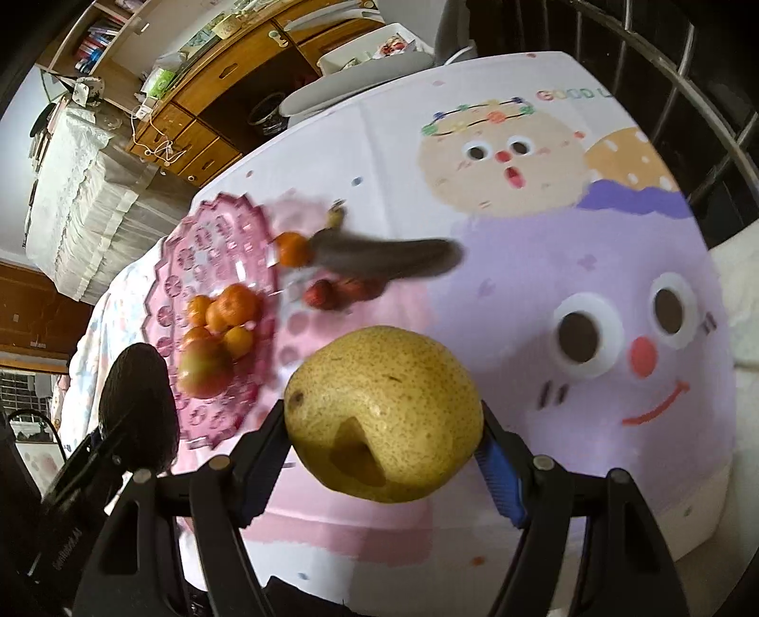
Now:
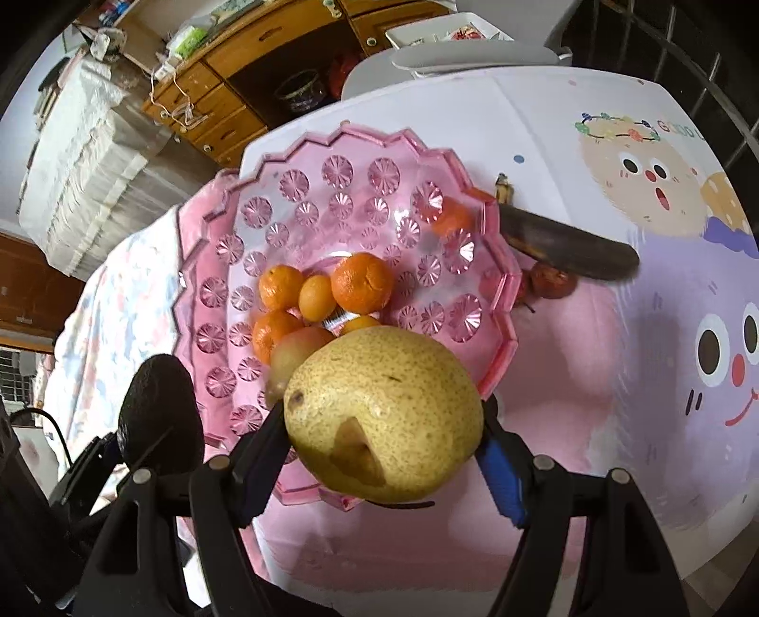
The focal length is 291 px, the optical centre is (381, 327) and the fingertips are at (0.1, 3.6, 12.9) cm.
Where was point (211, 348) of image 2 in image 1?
[166, 353]
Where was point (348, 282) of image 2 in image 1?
[223, 305]
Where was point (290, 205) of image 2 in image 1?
[204, 252]
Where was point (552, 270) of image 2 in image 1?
[346, 280]
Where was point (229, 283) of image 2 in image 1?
[175, 309]
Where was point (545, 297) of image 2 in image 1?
[358, 300]
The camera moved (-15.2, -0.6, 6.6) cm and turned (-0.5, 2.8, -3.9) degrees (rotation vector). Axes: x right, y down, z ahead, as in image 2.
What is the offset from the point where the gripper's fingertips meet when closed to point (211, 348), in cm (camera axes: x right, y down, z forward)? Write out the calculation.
Match in image 1: (166, 353)
Lens distortion: too large to triangulate
Depth by eye ≈ 22.8 cm
Right of the camera ≈ -15.2 cm
Down from the camera ≈ 1.8 cm
Offset = (right, down, depth) − fingertips = (-15.2, 1.8, 22.8) − (0.1, 3.6, 12.9) = (-15.3, -1.8, 9.9) cm
Between the fingers? no
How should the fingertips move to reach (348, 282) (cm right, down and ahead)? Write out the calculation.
Match in image 1: (223, 305)
Lens distortion: too large to triangulate
Depth by eye ≈ 19.5 cm
Right of the camera = (x − centre x) × depth / focal length = (348 − 381) × 19.5 / 291 = -2.2 cm
Down from the camera = (y − centre y) × depth / focal length = (282 − 327) × 19.5 / 291 = -3.0 cm
Offset = (right, down, depth) − fingertips = (-2.2, -3.0, 19.5) − (0.1, 3.6, 12.9) = (-2.3, -6.6, 6.6) cm
Between the fingers? no
